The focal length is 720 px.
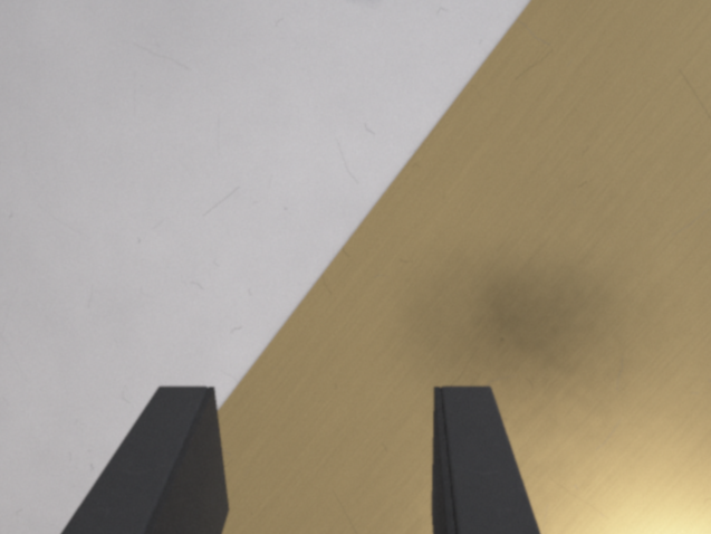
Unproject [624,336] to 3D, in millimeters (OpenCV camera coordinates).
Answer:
(78, 20, 204)

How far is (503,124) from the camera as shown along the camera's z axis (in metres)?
0.21

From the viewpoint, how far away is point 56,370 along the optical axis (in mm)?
258

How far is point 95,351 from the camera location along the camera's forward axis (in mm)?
253

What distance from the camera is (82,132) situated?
251mm

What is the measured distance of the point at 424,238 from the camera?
219 millimetres

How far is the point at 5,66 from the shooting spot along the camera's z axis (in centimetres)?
25.9

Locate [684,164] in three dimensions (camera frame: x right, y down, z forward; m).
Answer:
(0.092, -0.029, 0.198)

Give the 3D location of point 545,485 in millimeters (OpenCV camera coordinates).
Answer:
(57, 65, 212)

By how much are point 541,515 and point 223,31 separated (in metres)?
0.18

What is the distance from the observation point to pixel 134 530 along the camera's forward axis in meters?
0.07

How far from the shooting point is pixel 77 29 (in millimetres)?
250

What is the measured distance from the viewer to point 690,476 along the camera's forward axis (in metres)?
0.20

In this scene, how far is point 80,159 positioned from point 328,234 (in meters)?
0.09
